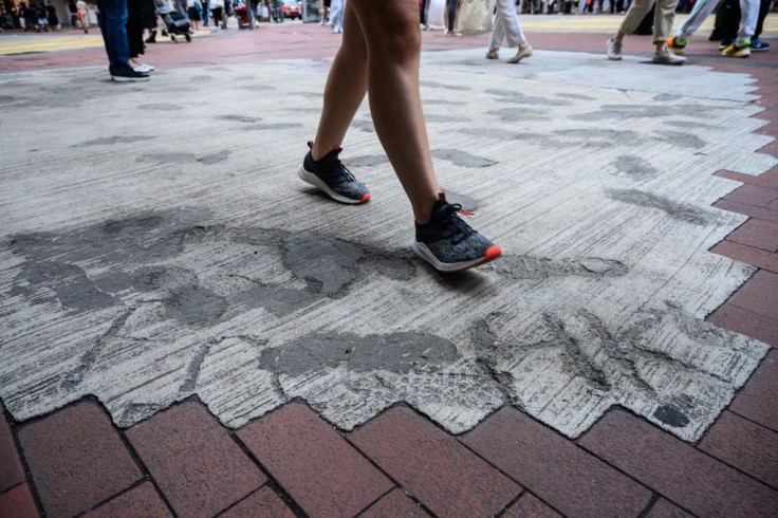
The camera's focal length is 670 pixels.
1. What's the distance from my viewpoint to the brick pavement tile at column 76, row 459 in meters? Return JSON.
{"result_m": 0.87}
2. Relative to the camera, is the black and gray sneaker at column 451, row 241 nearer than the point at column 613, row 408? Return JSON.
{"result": false}
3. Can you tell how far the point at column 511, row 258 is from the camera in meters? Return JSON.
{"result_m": 1.35}
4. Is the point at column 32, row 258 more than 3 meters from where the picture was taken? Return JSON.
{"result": false}
